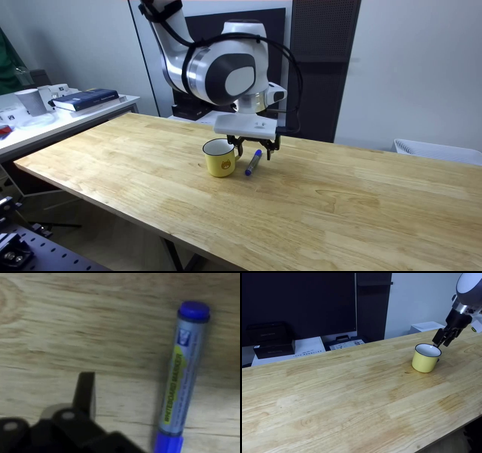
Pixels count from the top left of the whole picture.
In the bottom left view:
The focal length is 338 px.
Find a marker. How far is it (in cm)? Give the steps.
Location: (180, 379)
Endpoints: (167, 379), (194, 384)
Apparent size = sqrt((194 - 167)^2 + (384 - 379)^2) = 27 px
Real size: about 1.8 cm
Depth = focal length * real size / apparent size = 338 * 1.8 / 27 = 22.5 cm
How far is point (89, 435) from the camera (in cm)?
10.6
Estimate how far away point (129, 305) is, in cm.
20.3
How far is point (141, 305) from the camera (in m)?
0.203
